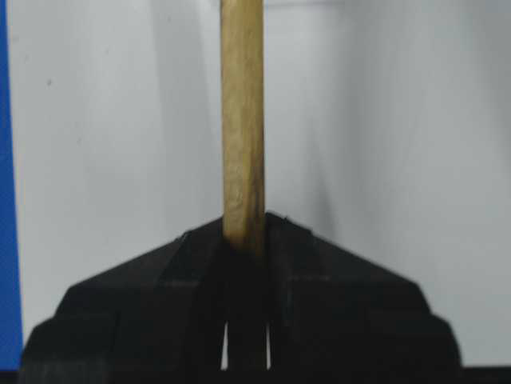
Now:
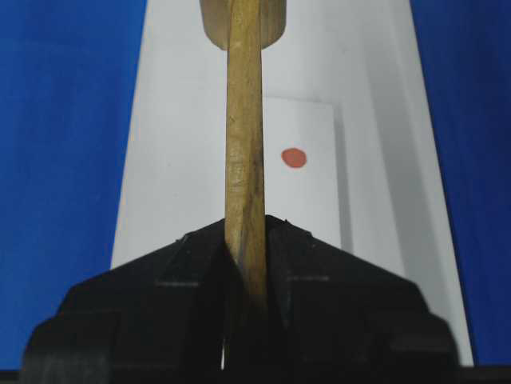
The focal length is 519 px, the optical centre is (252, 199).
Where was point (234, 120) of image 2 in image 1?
moved
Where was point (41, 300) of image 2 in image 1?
out of view
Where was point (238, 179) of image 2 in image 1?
moved
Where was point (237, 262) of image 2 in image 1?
moved
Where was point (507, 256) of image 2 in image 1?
out of view
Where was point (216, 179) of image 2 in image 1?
out of view
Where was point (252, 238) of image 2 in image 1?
moved
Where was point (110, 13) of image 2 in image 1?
out of view
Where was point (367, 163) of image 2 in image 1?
out of view
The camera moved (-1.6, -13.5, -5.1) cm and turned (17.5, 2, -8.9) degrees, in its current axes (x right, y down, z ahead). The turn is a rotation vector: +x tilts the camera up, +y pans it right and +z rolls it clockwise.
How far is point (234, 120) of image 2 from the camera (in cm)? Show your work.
Match in image 1: it moved, so can't triangulate
Depth by eye ≈ 13.4 cm
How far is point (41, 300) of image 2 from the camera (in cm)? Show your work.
Match in image 1: out of view, so can't triangulate
Depth by eye ≈ 30.0 cm
